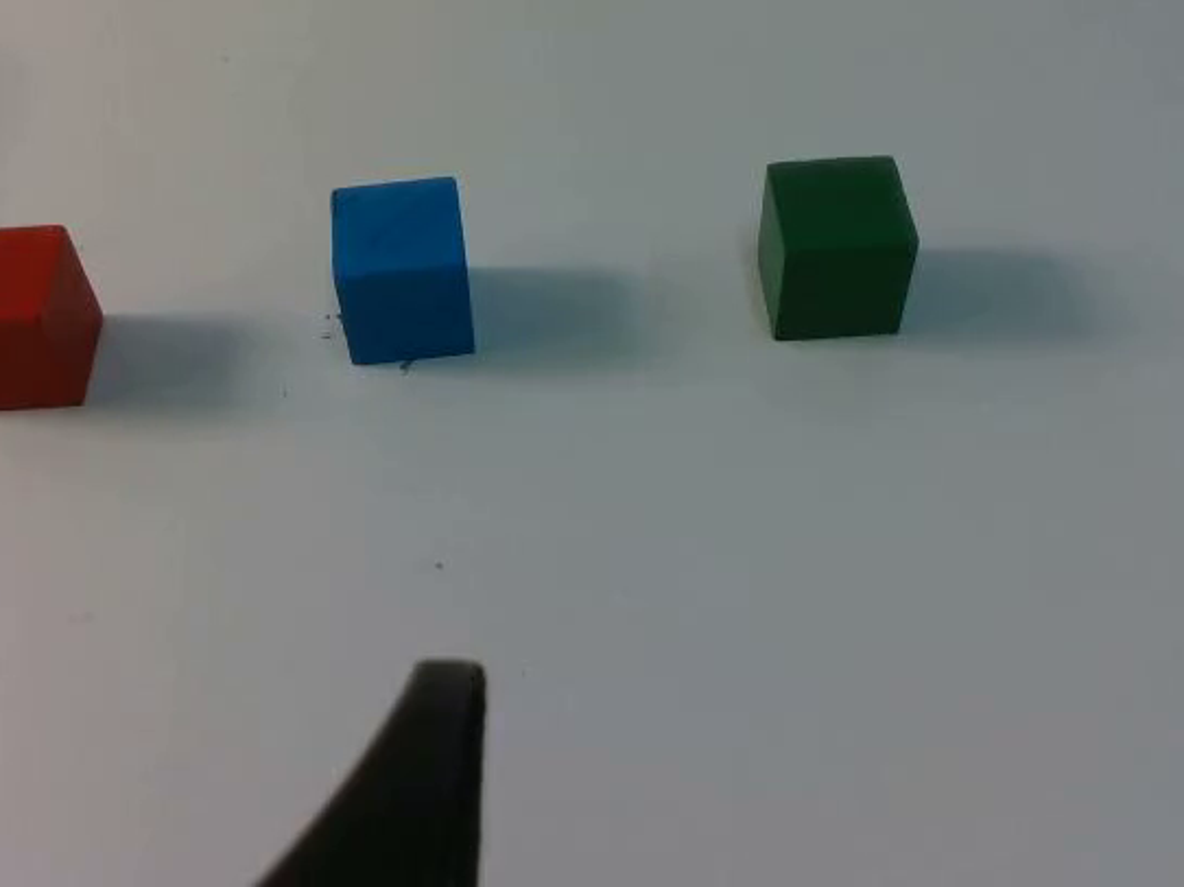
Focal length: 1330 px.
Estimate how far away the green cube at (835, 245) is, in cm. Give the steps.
Actual size ~ 6.8 cm
Opposite edges: (830, 160), (841, 337)
Size in pixels = sqrt((841 - 830)**2 + (337 - 160)**2) = 177 px
Distance = focal length * actual size / size in pixels = 1330 * 6.8 / 177 = 51.1 cm
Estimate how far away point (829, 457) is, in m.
0.48
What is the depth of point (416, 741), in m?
0.10
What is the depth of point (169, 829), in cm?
40.4
